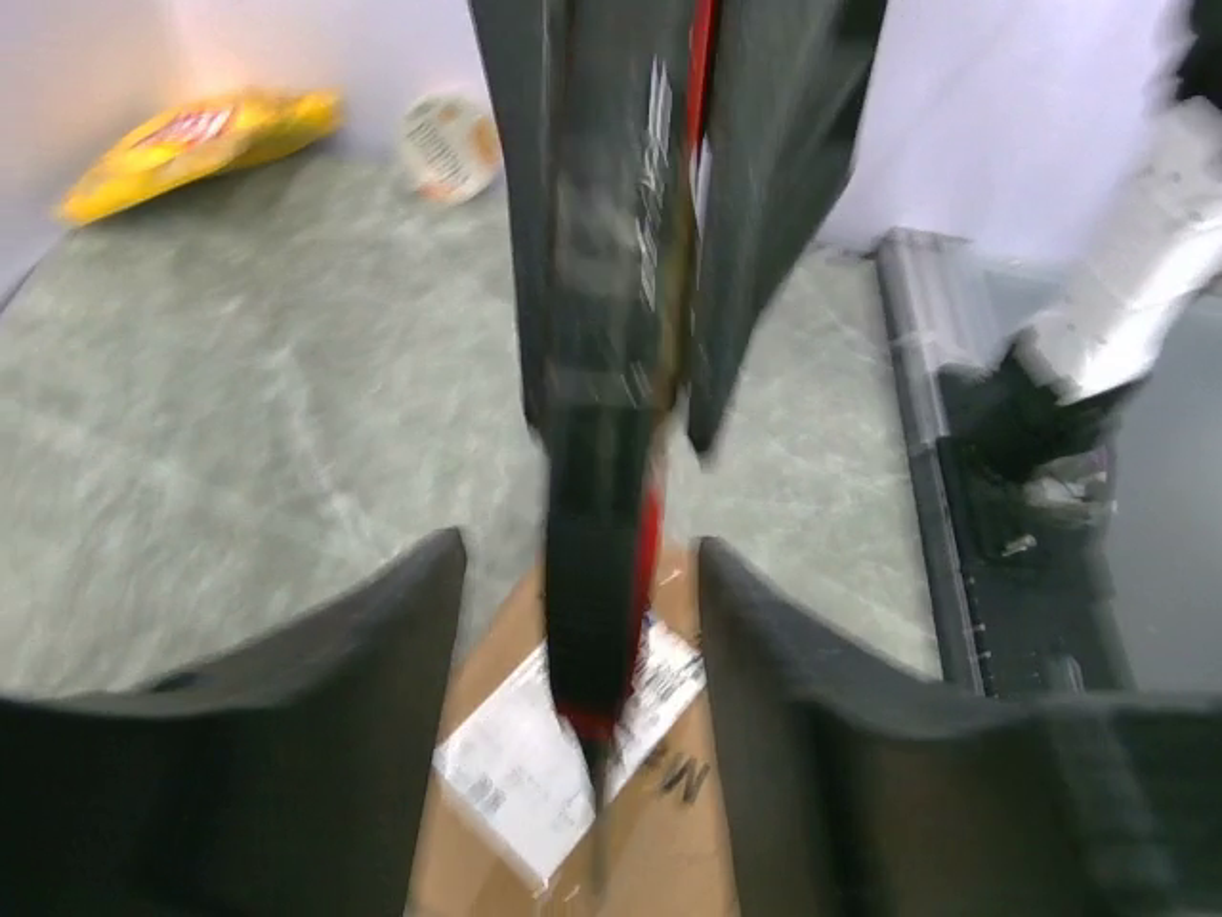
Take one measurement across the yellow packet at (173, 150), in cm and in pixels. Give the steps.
True span ≈ 23.8 cm
Edges: (77, 183), (338, 95)
Apparent span = √((338 − 77)² + (183 − 95)²) = 275 px
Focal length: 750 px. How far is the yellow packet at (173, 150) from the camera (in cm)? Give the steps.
Depth = focal length × true span / apparent span = 750 × 23.8 / 275 = 64.9 cm
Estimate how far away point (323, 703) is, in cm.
7.4
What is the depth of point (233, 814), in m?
0.06
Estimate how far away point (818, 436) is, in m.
0.62
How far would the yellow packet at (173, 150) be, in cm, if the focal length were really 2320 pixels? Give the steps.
Depth = focal length × true span / apparent span = 2320 × 23.8 / 275 = 200.8 cm
